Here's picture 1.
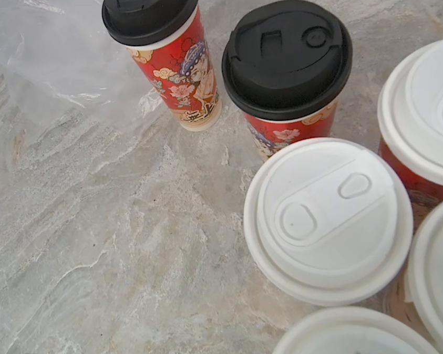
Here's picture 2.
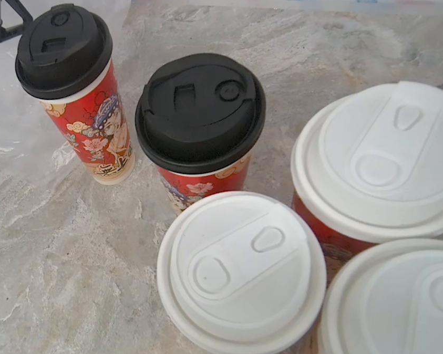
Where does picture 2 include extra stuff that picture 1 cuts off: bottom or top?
top
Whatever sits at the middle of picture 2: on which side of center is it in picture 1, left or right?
right
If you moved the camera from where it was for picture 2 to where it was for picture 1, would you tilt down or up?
down
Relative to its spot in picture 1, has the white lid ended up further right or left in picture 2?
left
